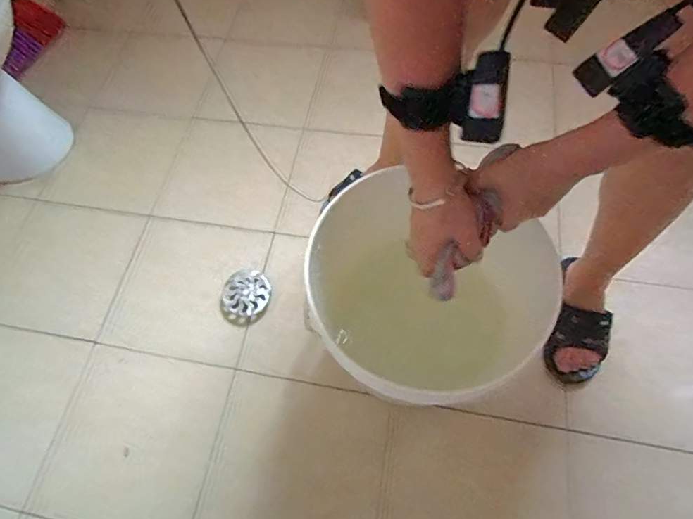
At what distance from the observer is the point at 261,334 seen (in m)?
0.800

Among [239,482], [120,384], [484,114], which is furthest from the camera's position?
[120,384]

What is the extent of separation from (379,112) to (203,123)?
440 mm

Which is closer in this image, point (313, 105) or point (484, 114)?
point (484, 114)

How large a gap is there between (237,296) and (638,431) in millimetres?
766

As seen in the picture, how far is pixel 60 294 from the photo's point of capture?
3.042 ft

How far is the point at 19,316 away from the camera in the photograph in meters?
0.886

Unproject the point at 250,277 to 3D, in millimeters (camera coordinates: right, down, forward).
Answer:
(-196, 37, 829)

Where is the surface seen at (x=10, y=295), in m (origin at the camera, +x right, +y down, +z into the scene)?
(-0.742, 0.079, 0.891)

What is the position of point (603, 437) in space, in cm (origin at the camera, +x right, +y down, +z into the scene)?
(44.8, 31.2, 72.7)

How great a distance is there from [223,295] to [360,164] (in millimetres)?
419

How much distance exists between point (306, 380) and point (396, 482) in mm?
232

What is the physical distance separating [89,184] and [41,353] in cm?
41.8

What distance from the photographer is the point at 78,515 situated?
66.5 centimetres

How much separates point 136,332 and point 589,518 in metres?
0.881

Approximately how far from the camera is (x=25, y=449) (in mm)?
793

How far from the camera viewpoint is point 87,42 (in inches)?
45.16

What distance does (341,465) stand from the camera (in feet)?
2.301

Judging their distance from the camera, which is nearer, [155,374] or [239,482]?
[239,482]

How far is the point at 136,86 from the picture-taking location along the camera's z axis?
1153 millimetres

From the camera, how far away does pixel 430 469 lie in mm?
712

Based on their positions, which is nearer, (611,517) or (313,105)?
(611,517)

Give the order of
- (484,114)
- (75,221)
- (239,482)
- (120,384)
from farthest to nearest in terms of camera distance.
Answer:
1. (75,221)
2. (120,384)
3. (239,482)
4. (484,114)
